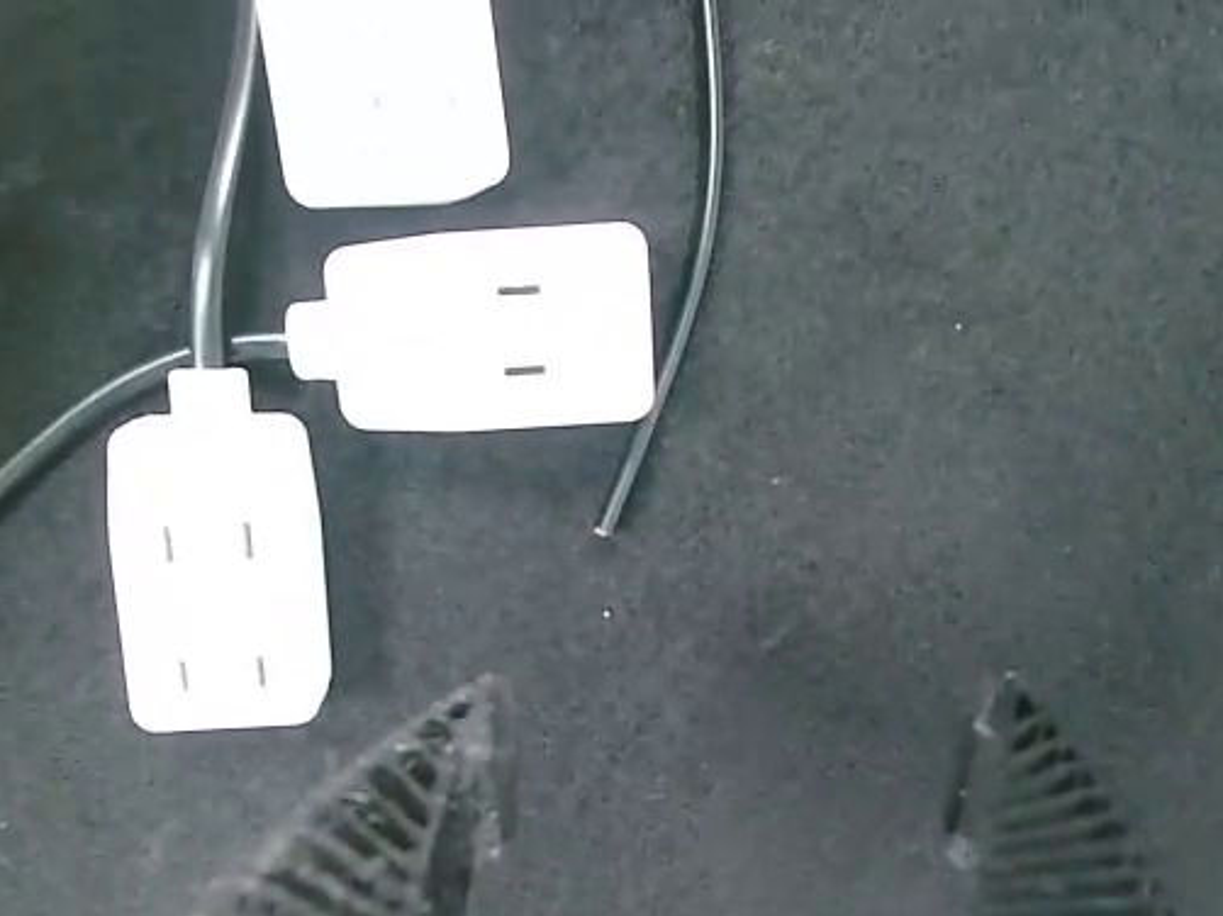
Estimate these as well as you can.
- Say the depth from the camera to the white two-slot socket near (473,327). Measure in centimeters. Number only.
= 16.8
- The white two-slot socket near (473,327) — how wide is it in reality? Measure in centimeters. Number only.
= 2.9
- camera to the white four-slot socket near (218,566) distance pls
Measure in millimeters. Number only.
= 171
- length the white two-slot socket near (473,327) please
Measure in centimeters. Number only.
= 5.6
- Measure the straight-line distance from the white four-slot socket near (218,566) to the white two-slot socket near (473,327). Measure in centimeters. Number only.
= 5.4
